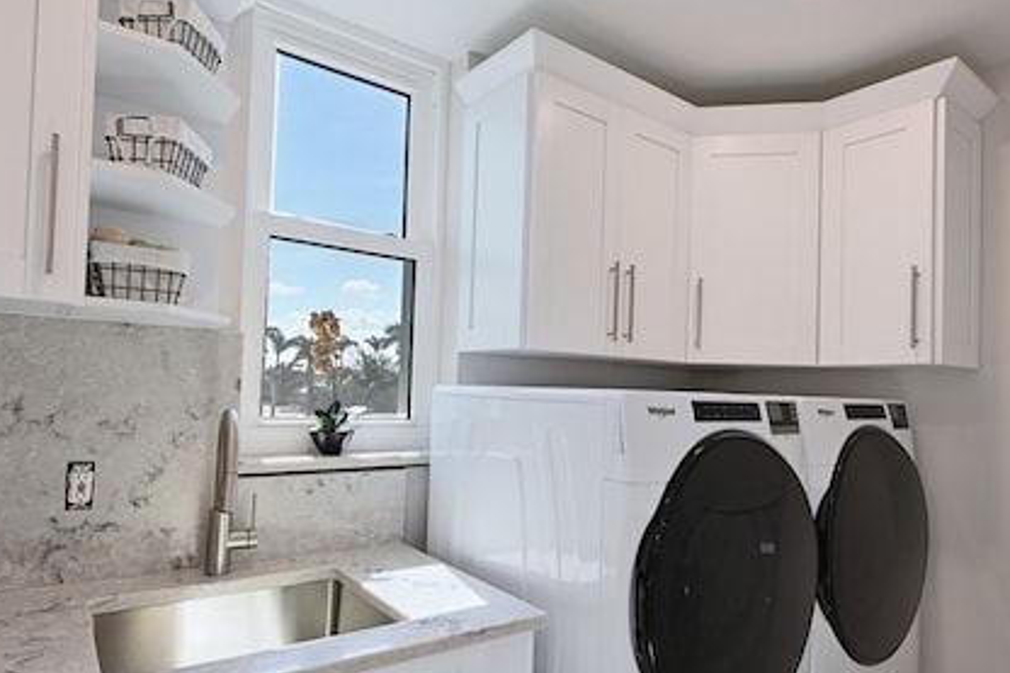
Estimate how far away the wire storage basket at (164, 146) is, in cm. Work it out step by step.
Edge pixels: (106, 127), (212, 160)
True size ≈ 23.1 cm
Size in pixels = sqrt((212 - 106)^2 + (160 - 127)^2) = 111 px
Focal length ≈ 600 px
Distance from the camera = focal length * true size / size in pixels = 600 * 23.1 / 111 = 124.9 cm
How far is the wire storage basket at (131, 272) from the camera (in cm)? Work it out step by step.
Edge pixels: (87, 266), (187, 278)
True size ≈ 20.6 cm
Size in pixels = sqrt((187 - 87)^2 + (278 - 266)^2) = 101 px
Distance from the camera = focal length * true size / size in pixels = 600 * 20.6 / 101 = 122.4 cm
